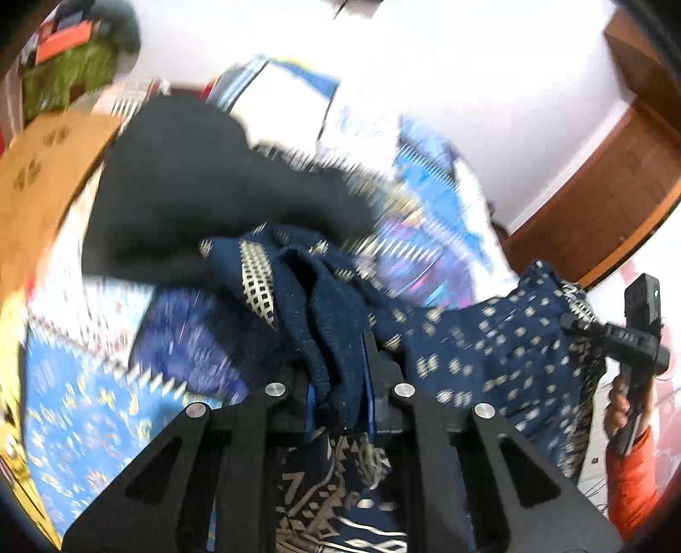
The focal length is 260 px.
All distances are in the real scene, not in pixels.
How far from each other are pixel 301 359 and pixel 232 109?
397mm

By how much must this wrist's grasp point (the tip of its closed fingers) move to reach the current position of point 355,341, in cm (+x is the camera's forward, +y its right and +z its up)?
(-3.2, 0.6, 0.9)

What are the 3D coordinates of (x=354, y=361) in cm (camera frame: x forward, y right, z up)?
(9.1, 0.5, -3.1)

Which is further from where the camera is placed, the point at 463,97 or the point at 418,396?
the point at 463,97

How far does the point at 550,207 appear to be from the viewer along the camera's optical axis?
1.58 m

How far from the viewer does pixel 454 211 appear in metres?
0.56

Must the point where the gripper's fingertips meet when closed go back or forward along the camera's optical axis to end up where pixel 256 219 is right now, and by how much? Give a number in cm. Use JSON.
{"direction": "forward", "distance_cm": 5.1}

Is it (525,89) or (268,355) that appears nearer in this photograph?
(268,355)

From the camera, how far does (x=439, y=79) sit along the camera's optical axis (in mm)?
997

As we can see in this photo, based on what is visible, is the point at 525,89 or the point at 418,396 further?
the point at 525,89

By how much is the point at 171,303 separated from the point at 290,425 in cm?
17.7

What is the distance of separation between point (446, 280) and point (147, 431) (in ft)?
1.20

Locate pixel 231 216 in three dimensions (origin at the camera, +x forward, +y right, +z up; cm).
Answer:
(17.0, -7.6, 4.1)

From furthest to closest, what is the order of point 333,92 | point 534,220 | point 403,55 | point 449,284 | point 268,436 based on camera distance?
point 534,220 > point 403,55 > point 333,92 > point 449,284 > point 268,436

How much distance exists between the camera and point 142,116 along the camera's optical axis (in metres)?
0.19

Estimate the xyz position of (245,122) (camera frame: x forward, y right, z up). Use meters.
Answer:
(0.327, -0.143, 0.231)

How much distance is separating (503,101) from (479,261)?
131.5 centimetres

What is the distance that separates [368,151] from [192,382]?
1.570 ft

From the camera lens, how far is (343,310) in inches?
4.21

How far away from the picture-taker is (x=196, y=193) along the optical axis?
156 millimetres

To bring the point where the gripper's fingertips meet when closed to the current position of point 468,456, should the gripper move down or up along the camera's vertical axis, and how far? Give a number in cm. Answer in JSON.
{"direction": "down", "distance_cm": 1.8}

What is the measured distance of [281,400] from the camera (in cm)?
7.2

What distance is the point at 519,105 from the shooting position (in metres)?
1.04

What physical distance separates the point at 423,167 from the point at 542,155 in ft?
5.41

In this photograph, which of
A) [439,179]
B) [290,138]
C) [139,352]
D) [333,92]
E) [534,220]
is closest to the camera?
[139,352]

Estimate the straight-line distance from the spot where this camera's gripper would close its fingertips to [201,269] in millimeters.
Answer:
124

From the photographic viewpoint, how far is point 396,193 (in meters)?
0.36
